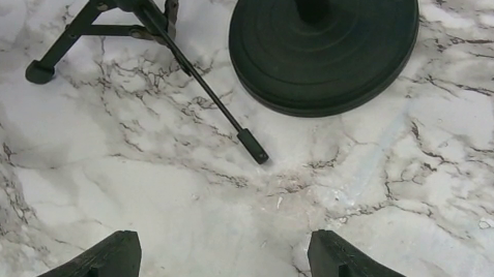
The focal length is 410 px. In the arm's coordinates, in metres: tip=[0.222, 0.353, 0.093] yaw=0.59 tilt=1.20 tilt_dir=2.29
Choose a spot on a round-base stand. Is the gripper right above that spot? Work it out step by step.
Round-base stand: at (326, 25)
Spot straight below the gripper: (275, 265)
Offset right in the image ≈ 0.040 m
Offset up in the image ≈ 0.126 m
Image right, in the arm's axes = (cos(yaw), sin(yaw)) = (cos(0.59), sin(0.59)) = (0.831, 0.556)
Image up, in the arm's axes = (-sin(yaw), cos(yaw)) = (-0.556, 0.831)
Move = offset right × image right + offset up × image up = 0.040 × (0.831, 0.556) + 0.126 × (-0.556, 0.831) = (-0.037, 0.127) m
Target = tip + move = (0.222, 0.353) + (-0.037, 0.127) = (0.185, 0.480) m
Distance to move = √((-0.037)² + 0.127²) = 0.132 m
Lined up (within 0.02 m)? 0.132 ≥ 0.02, so no
